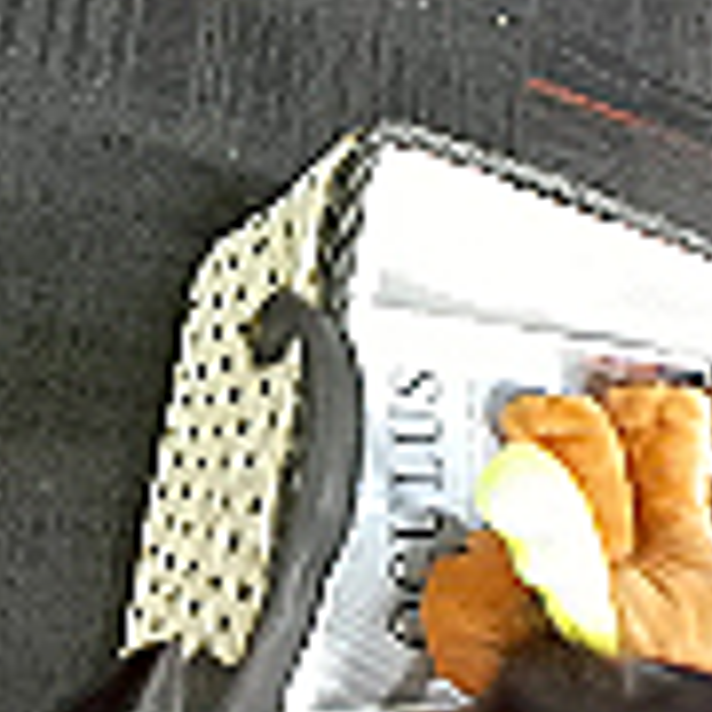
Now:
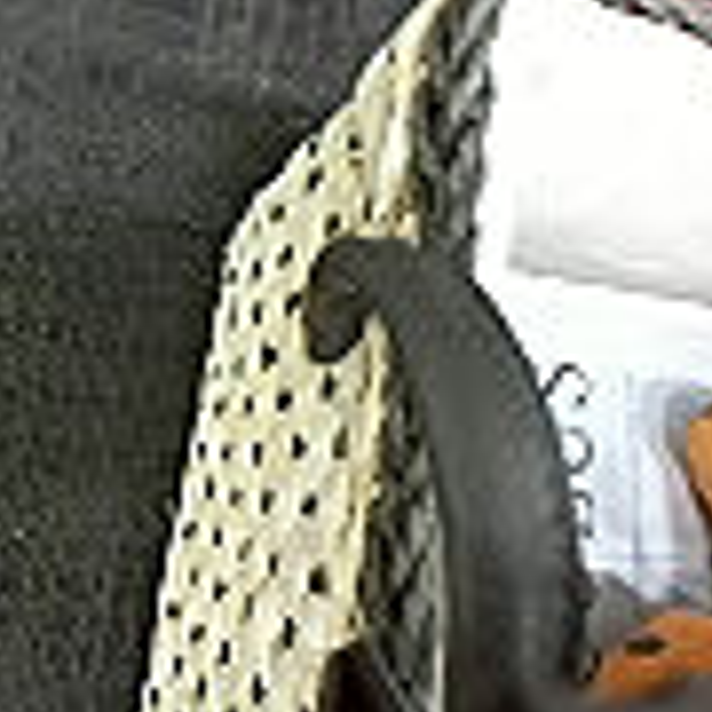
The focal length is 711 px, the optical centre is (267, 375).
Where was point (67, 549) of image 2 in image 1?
[81, 502]
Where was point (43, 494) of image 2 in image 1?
[64, 460]
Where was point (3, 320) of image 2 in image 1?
[37, 328]
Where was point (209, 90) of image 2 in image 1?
[191, 156]
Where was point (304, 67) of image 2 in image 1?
[262, 140]
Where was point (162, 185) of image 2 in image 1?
[155, 227]
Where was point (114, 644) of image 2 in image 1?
[117, 576]
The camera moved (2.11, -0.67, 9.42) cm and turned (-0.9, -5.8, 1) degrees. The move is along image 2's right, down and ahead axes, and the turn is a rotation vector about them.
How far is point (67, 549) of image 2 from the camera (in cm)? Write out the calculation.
Same point in image 1: (81, 502)
Lens distortion: small
With the camera's turn undone = (81, 502) rotated by (0.9, 5.8, -1) degrees = (159, 491)
Parallax in x = 159 − 67 = 92 px
Pixels from centre = 159 − 267 = -108 px
Depth = (focal length × move right − pixels from centre × move ahead) ÷ parallax = (711 × 2.11 − (-108) × 9.42) ÷ 92 = (1500.21 − (-1017.36)) ÷ 92 = 2517.57 ÷ 92 = 27.4 cm
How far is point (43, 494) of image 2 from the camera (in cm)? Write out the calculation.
Same point in image 1: (64, 460)
Lens distortion: small
With the camera's turn undone = (64, 460) rotated by (0.9, 5.8, -1) degrees = (142, 450)
Parallax in x = 142 − 43 = 99 px
Pixels from centre = 142 − 267 = -125 px
Depth = (focal length × move right − pixels from centre × move ahead) ÷ parallax = (711 × 2.11 − (-125) × 9.42) ÷ 99 = (1500.21 − (-1177.5)) ÷ 99 = 2677.71 ÷ 99 = 27.0 cm
